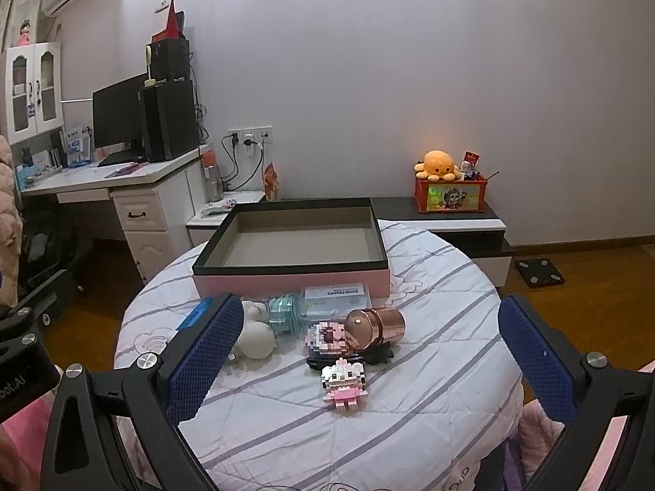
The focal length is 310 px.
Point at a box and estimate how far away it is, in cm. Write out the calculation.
Location: (444, 195)
Endpoints: (414, 195), (484, 193)
Span in pixels = sqrt((484 - 414)^2 + (195 - 193)^2) = 70 px
Physical span ≈ 34.0 cm
Distance from the camera = focal length * physical span / span in pixels = 310 * 34.0 / 70 = 150.6 cm
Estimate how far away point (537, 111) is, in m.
1.428
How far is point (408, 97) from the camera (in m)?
1.419
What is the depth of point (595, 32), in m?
1.212
